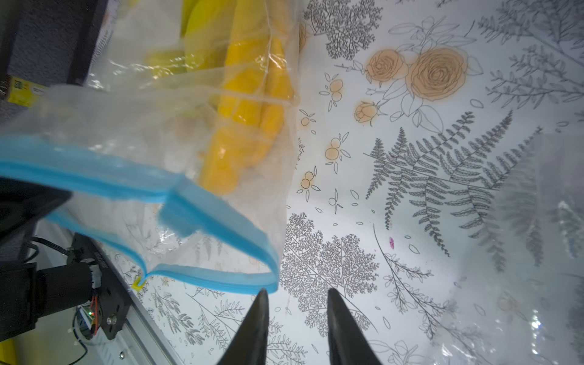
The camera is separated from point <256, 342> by 6.8cm.
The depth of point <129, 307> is 31.1cm.
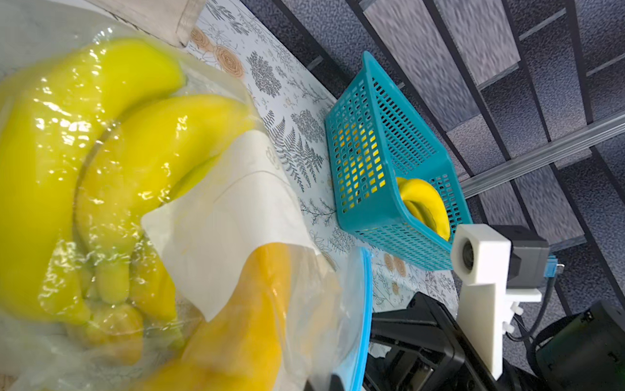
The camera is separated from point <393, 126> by 59.0cm.
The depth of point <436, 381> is 20.8cm.
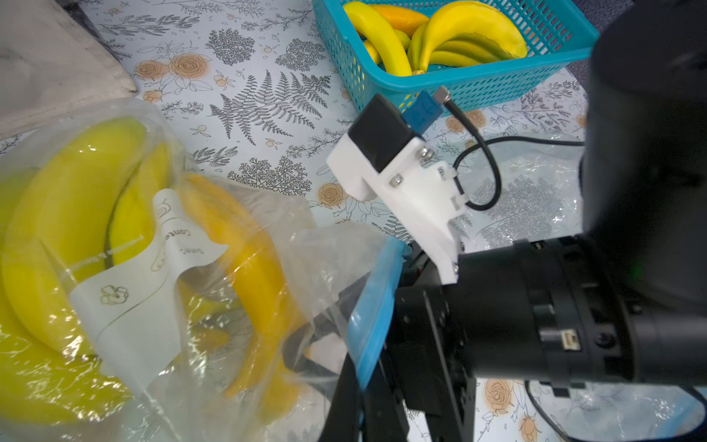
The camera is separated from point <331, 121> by 31.5cm.
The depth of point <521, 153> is 36.5cm.
